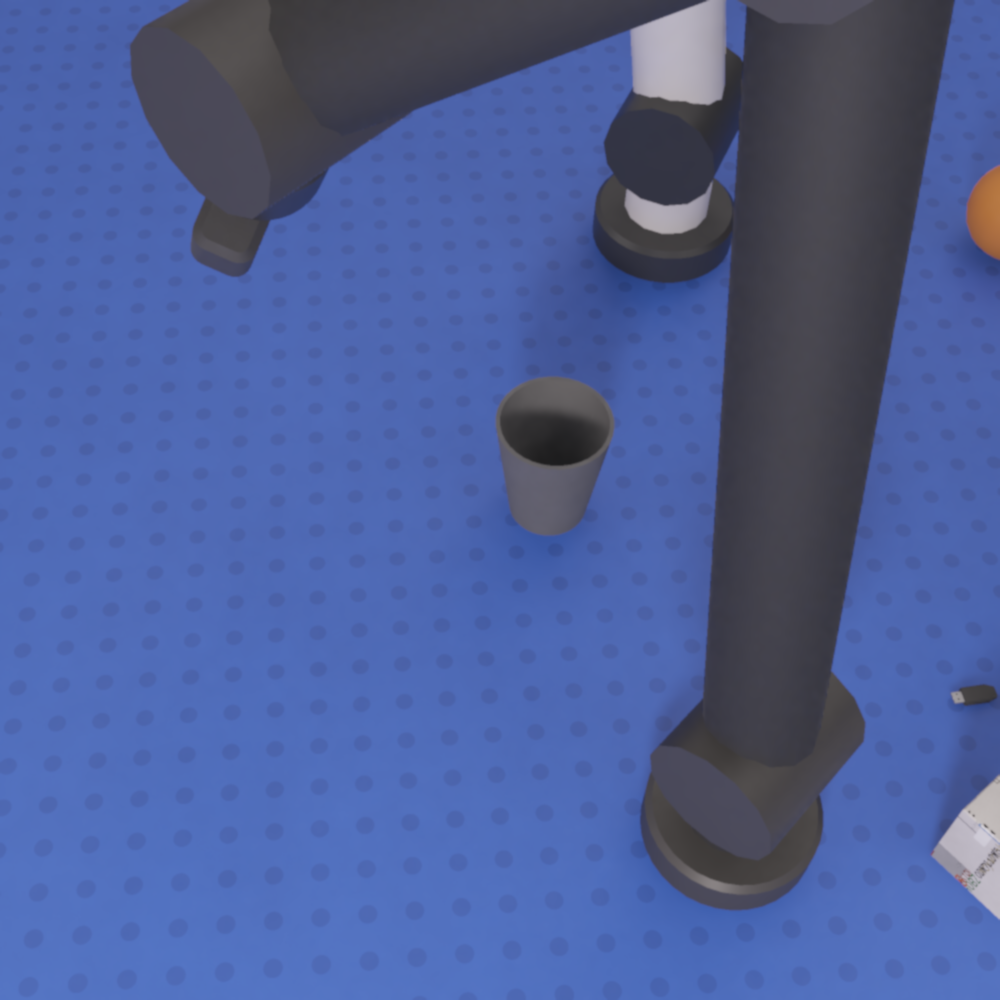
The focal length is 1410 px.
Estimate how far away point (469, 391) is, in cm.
107.1
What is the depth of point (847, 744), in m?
0.764
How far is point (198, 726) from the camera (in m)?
0.903
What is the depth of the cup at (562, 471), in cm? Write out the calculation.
Physical size ≈ 10.9 cm
Edges: (547, 377), (572, 528)
Size in the image = sqrt((572 - 547)^2 + (528 - 377)^2) = 153 px
Depth = focal length * physical size / size in the image = 1410 * 10.9 / 153 = 100.5 cm
